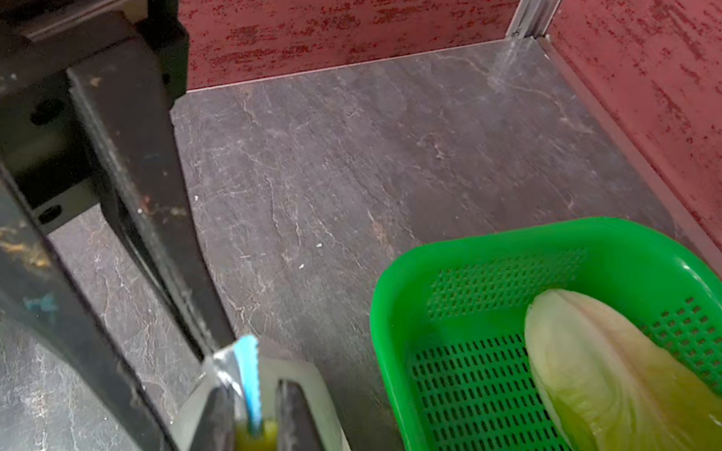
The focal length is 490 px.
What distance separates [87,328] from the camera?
0.093m

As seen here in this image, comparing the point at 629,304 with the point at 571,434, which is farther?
the point at 629,304

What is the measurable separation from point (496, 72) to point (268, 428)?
25.95 inches

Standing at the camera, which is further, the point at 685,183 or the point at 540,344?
the point at 685,183

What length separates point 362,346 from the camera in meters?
0.484

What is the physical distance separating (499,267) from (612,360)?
0.297ft

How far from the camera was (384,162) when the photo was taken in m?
0.587

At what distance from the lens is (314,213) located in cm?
54.1

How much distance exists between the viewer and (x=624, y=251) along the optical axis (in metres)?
0.470

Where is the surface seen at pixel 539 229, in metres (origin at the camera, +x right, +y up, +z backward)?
(0.137, 0.002, -0.451)

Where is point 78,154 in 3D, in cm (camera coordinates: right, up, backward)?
(-8.2, 1.8, -12.8)

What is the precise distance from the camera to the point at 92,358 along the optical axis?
9.4 centimetres

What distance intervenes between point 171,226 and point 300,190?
1.475 ft

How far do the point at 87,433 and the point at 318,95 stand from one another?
428 millimetres

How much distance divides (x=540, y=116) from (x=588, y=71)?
11.6 cm

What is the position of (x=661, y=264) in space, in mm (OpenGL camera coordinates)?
(227, -22, -463)

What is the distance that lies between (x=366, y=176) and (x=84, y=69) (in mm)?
481

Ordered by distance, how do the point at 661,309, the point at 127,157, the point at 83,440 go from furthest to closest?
the point at 661,309 > the point at 83,440 > the point at 127,157

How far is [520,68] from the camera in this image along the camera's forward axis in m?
0.693

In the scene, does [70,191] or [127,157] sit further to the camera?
[70,191]

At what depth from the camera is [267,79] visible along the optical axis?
2.054ft

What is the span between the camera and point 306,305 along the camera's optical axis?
492mm

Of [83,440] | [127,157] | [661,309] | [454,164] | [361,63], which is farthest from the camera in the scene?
[361,63]
